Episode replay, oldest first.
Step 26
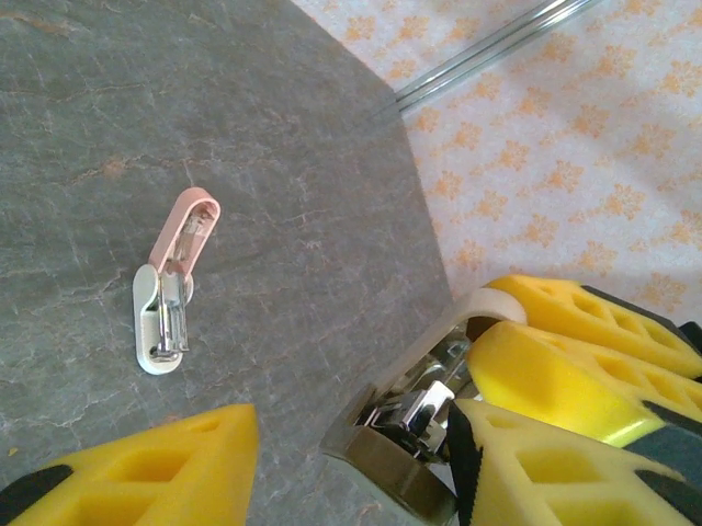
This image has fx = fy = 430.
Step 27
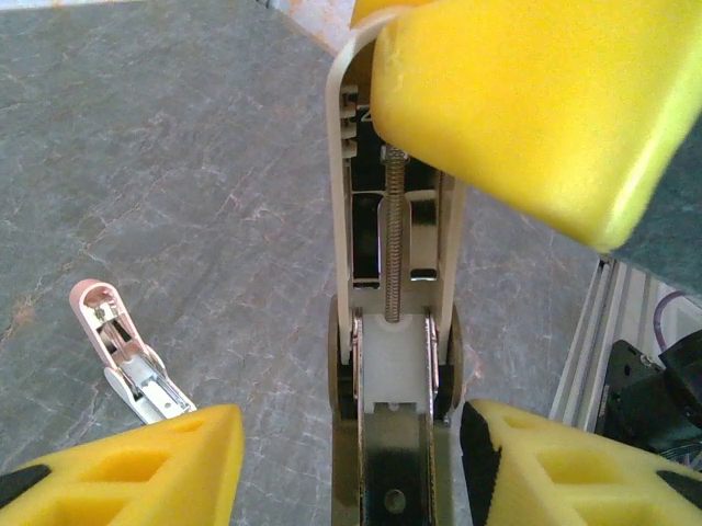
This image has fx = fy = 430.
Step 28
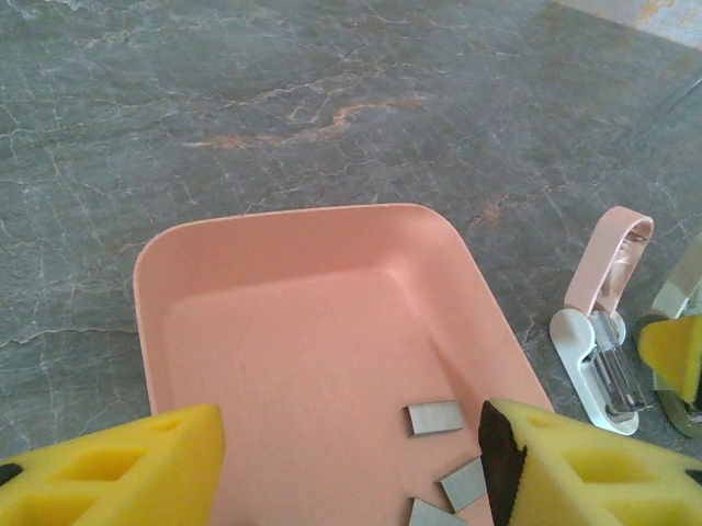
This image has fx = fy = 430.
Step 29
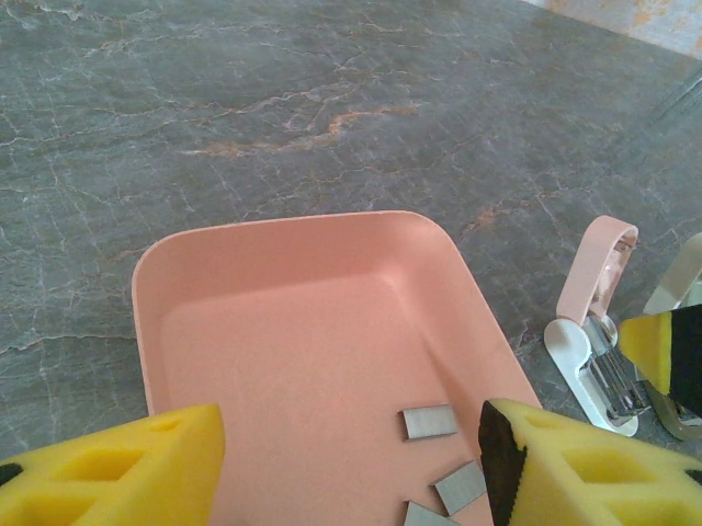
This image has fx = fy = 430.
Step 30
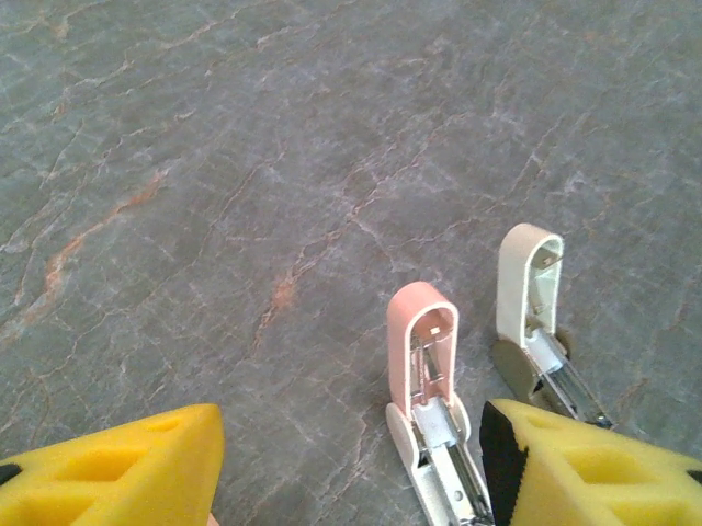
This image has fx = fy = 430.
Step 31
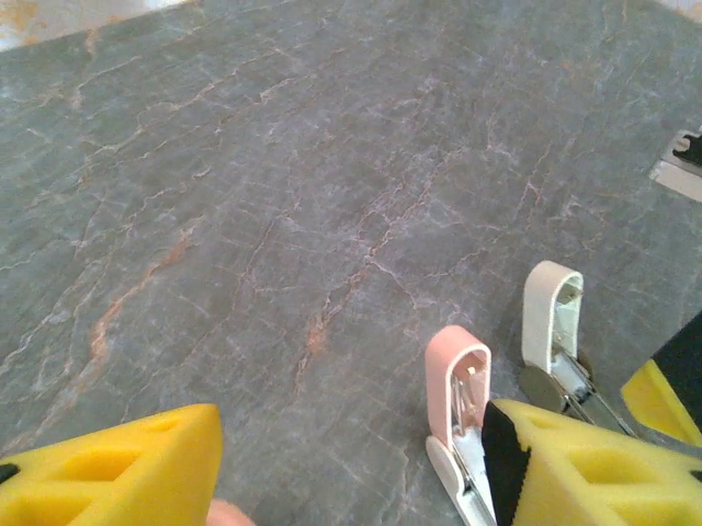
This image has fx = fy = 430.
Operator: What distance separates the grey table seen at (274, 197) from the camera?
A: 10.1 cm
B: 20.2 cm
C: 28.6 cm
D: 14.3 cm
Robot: C
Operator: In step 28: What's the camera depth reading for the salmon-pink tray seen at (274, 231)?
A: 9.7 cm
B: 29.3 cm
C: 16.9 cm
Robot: C
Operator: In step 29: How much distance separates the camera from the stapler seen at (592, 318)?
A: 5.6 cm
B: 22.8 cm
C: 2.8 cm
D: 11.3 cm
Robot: B
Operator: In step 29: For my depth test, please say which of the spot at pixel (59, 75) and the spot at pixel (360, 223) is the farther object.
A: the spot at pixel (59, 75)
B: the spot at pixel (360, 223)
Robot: A
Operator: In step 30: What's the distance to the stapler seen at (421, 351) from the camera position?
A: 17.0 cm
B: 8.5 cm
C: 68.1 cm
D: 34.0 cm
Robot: A
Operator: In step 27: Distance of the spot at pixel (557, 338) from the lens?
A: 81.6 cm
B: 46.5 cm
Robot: B
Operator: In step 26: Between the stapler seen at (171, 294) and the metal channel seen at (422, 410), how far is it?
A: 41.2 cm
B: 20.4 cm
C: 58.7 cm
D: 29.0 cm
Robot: B
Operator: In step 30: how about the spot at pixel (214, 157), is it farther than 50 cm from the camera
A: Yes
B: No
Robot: B
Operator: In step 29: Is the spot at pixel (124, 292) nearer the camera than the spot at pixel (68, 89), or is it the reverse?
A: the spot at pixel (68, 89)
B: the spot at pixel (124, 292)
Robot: B
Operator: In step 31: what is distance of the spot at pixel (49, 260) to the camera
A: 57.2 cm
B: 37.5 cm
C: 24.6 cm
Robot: C
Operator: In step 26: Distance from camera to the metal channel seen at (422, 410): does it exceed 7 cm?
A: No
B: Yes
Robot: B
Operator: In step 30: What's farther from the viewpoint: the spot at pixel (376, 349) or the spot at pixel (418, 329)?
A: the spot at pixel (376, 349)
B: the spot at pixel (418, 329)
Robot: A
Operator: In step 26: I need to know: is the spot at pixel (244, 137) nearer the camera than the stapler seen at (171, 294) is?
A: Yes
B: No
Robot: B
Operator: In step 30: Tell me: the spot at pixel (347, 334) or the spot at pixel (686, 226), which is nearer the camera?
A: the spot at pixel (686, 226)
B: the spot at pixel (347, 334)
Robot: B
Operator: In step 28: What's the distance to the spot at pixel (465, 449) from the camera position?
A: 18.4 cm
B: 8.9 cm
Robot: A
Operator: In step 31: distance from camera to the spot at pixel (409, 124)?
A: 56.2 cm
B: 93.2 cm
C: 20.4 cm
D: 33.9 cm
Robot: D
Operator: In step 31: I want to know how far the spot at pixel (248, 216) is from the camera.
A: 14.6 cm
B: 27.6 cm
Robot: B
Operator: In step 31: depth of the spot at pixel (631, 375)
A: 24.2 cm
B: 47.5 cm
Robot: A
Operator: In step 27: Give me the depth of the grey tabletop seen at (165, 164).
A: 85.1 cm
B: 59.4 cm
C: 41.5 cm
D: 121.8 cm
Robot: C
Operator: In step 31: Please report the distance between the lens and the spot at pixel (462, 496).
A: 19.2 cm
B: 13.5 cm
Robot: A
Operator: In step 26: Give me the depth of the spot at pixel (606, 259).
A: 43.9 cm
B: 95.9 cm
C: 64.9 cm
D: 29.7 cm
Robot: C
